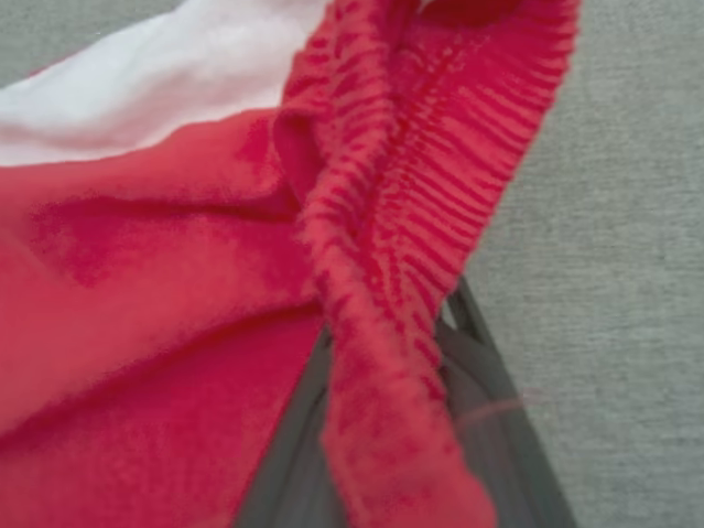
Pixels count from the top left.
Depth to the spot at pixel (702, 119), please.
About 0.136 m from the camera.

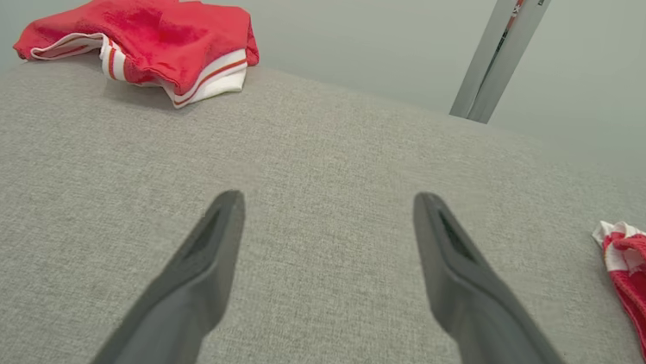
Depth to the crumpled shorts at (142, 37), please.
About 0.390 m from the camera.

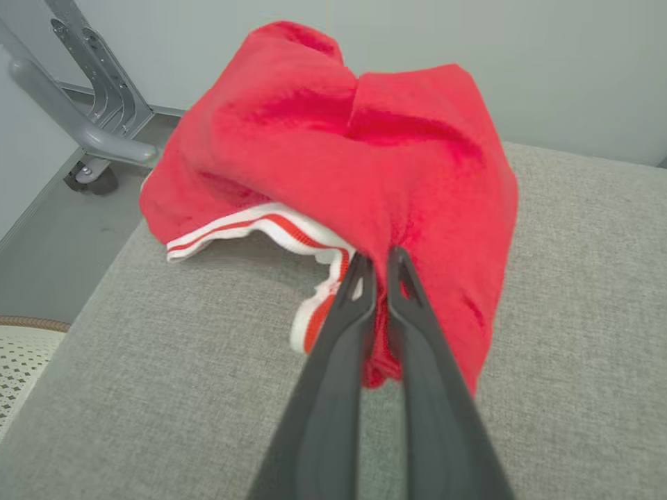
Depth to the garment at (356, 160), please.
About 0.136 m from the camera.

